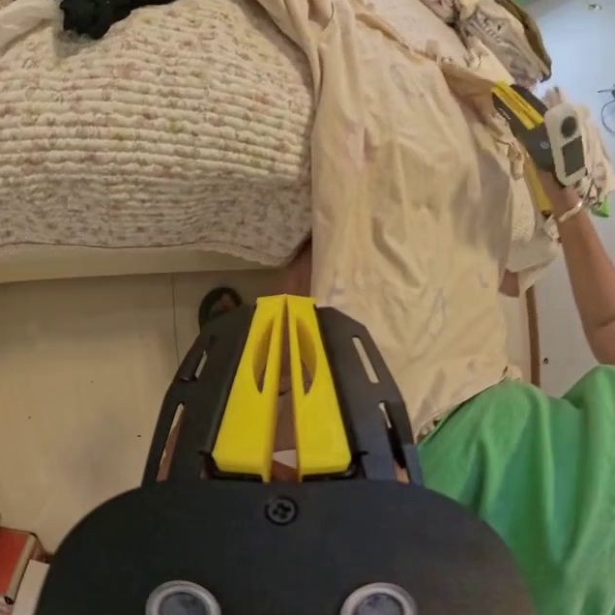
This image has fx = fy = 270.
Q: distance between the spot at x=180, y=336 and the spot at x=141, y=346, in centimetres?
10.2cm
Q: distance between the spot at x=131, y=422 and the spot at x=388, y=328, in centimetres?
63.8cm
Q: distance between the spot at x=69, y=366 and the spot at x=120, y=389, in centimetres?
14.0cm
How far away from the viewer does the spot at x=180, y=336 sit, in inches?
25.4in
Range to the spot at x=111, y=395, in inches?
21.1in
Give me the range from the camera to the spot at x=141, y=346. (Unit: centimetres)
59.2cm
